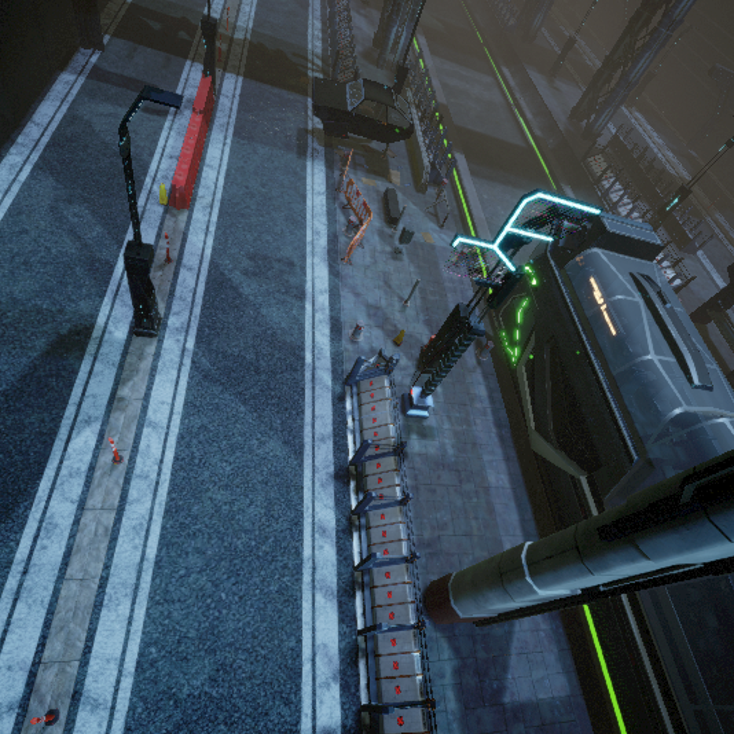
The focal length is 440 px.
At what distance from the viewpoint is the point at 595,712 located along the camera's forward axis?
9.78 metres

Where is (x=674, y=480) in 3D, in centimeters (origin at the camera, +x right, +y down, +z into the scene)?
(324, 120, 452)

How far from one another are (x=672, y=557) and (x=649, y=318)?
8.70 metres

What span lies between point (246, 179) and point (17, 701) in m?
14.8

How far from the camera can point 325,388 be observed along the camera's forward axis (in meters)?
11.6

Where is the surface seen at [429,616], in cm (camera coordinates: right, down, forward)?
(133, 530, 903)

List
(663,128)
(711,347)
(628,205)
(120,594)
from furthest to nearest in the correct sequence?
(663,128) → (628,205) → (711,347) → (120,594)

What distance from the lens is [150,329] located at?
35.1 ft

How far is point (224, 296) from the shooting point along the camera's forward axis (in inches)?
488

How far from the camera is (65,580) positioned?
759 cm

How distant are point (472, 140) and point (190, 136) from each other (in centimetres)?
1724

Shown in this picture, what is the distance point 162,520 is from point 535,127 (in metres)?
30.5

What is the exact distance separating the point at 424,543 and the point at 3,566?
7.97 meters

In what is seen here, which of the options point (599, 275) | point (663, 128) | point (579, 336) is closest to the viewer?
point (579, 336)

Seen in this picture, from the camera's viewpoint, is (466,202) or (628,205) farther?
(628,205)

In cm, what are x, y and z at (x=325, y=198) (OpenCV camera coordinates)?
(-152, -612, 1648)

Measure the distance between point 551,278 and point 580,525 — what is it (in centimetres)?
833

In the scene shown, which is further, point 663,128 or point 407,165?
point 663,128

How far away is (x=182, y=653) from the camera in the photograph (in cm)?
747

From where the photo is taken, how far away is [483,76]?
3298 centimetres

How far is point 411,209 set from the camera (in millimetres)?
17858

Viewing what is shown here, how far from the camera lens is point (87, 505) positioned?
27.5ft

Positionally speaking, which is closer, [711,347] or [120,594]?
[120,594]
